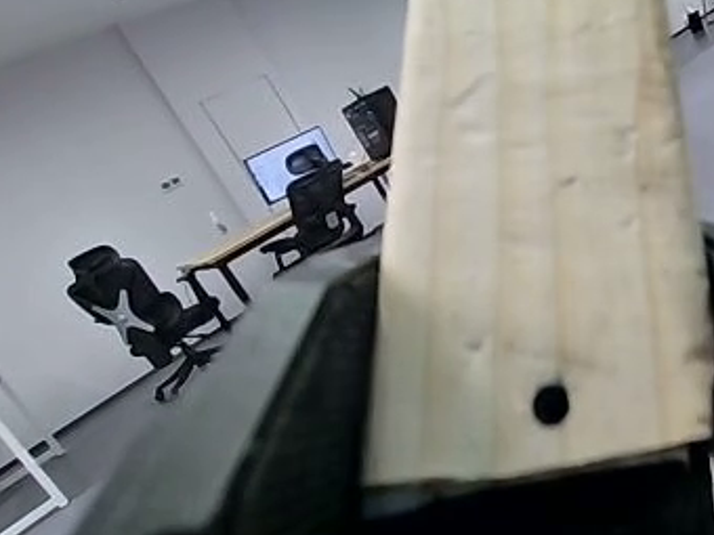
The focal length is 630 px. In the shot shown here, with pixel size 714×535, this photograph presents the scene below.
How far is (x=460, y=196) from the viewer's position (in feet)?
0.255

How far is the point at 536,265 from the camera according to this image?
7.2 centimetres

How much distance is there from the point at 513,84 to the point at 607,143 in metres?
0.015

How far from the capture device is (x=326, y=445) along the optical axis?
0.218 ft

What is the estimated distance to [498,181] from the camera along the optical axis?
0.251 ft

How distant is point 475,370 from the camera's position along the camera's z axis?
0.072 m

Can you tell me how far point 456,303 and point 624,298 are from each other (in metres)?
0.020

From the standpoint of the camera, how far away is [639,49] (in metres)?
0.076

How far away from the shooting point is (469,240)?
0.076 meters

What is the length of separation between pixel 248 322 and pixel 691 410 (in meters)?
0.048

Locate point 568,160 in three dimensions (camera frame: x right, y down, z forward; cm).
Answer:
(2.6, -1.3, 7.5)

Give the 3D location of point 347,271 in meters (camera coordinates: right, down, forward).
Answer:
(-0.001, 0.000, 0.076)

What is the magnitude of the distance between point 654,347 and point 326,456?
37 millimetres

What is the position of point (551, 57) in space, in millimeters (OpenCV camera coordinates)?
(25, -28, 79)

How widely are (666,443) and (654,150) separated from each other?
0.114ft

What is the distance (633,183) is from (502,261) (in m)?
0.019

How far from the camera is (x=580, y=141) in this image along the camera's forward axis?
7.5 cm

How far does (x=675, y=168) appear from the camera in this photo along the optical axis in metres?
0.071
